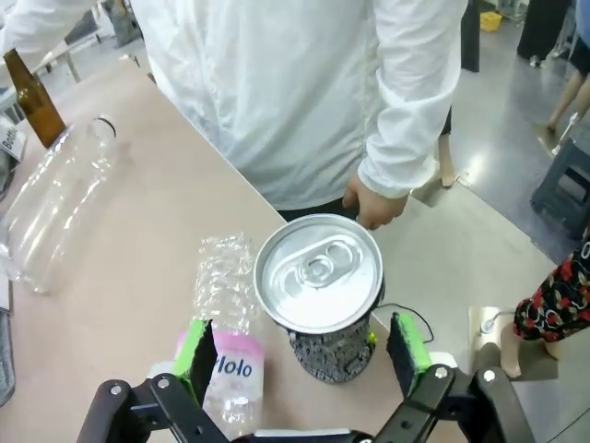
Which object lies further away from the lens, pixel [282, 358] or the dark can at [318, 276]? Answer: Pixel [282, 358]
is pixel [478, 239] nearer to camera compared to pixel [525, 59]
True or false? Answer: True
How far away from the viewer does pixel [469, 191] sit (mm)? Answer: 1409 millimetres
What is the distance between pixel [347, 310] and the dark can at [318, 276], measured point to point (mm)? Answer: 18 millimetres
